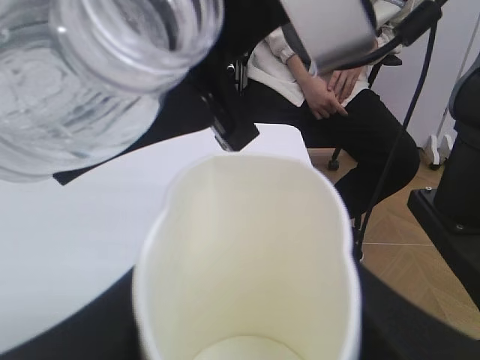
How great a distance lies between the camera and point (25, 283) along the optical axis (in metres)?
0.344

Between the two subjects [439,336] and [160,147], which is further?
[160,147]

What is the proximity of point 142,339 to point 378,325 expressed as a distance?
0.050 meters

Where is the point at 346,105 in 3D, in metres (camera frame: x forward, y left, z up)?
(1.193, -0.341, 0.201)

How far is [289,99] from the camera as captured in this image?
4.076 feet

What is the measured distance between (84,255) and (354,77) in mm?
986

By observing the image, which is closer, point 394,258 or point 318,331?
point 318,331

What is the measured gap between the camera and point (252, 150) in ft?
1.917

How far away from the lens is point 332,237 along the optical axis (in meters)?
0.109

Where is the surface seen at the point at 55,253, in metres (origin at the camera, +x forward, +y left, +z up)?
(0.378, 0.187, -0.087)

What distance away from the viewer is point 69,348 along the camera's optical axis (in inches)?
2.50

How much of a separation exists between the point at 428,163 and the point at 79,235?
204.5 cm

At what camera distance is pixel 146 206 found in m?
0.451

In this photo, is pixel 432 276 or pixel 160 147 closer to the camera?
pixel 160 147

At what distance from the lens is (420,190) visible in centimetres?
40.6

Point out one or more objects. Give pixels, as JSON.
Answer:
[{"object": "cup", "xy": [248, 263]}]

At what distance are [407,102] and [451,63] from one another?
274 mm

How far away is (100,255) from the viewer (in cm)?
37.8
